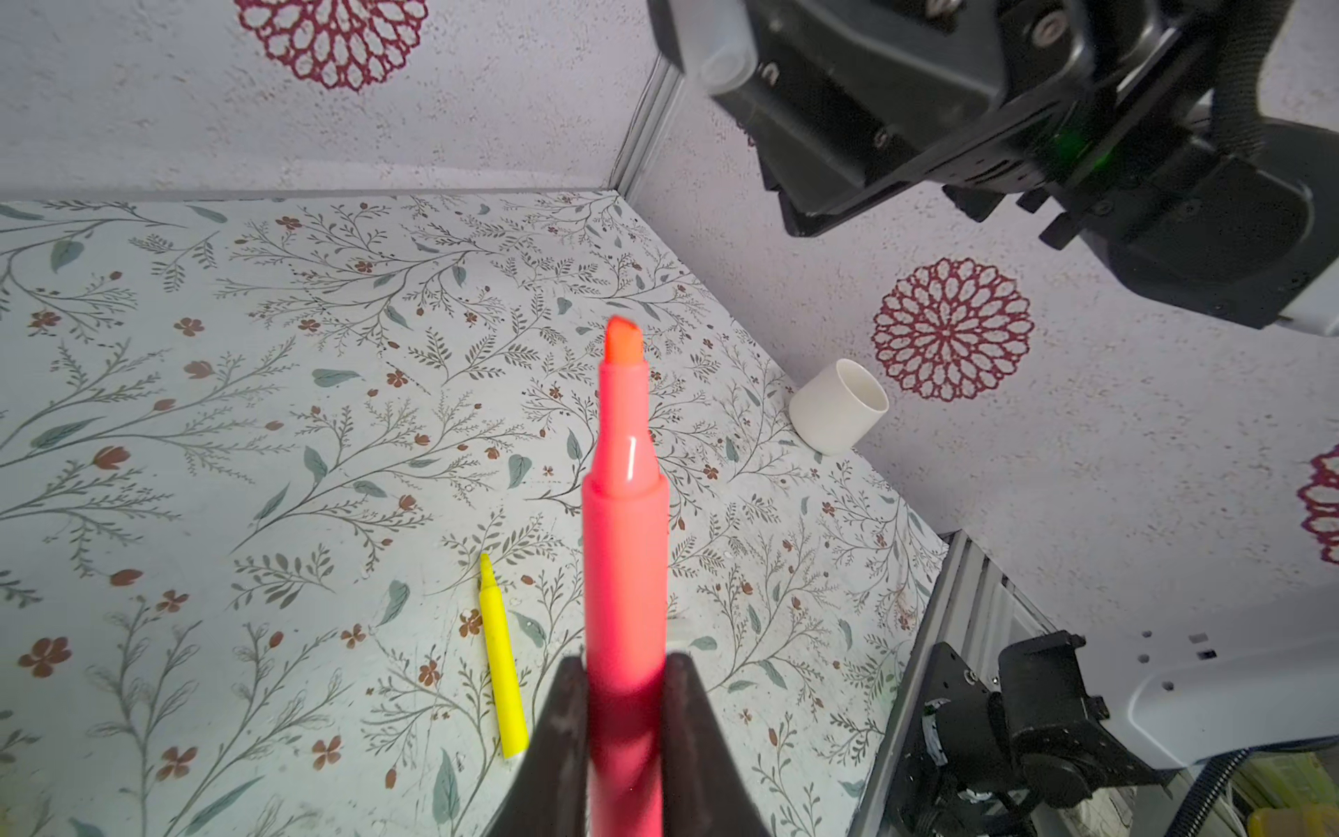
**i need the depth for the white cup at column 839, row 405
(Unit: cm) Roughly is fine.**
56 centimetres

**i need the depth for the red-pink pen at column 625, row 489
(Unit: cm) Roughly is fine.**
8 centimetres

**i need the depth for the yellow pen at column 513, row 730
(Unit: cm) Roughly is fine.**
28 centimetres

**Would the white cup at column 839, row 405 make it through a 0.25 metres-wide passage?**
yes

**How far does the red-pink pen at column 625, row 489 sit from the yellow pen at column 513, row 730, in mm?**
271 millimetres

